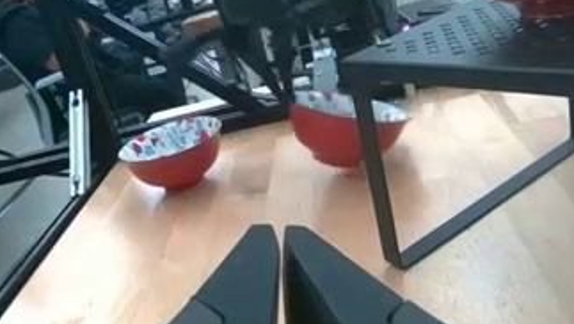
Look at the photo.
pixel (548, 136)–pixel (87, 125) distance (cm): 55.2
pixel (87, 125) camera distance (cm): 76.7
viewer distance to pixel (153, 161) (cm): 64.0
